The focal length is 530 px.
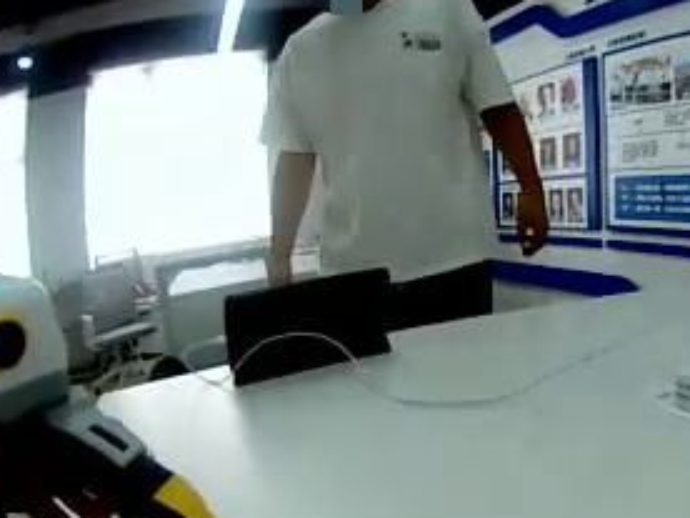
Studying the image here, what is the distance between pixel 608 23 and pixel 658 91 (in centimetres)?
60.8

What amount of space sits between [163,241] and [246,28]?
1995mm

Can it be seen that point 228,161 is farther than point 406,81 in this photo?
Yes

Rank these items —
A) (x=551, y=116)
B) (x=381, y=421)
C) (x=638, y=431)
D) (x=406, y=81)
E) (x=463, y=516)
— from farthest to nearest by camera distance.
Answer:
1. (x=551, y=116)
2. (x=406, y=81)
3. (x=381, y=421)
4. (x=638, y=431)
5. (x=463, y=516)

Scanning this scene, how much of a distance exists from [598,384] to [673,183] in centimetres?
231.9

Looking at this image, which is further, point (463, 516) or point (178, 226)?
point (178, 226)

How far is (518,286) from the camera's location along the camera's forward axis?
3.800 m

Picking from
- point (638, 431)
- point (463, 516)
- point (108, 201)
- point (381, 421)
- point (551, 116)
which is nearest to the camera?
point (463, 516)

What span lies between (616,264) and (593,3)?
5.471 ft

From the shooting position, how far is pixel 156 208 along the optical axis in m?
4.409

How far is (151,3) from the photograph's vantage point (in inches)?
151.58

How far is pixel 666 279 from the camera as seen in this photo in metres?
2.387

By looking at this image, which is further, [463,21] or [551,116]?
[551,116]

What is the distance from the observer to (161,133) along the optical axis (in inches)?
173.87

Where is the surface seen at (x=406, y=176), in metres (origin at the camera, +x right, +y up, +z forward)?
(0.113, 0.161, 1.023)

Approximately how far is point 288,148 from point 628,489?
959mm

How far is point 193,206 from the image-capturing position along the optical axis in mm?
4516

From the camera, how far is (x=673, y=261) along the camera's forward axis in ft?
7.671

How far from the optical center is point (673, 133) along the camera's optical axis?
7.401 feet

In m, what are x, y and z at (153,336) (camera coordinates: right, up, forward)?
(-1.526, -0.510, 3.921)

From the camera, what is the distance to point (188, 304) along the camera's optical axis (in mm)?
1948

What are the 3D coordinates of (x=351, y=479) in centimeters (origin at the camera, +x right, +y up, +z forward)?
(-0.1, -16.4, 37.7)

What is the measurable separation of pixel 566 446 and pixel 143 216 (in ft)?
14.719
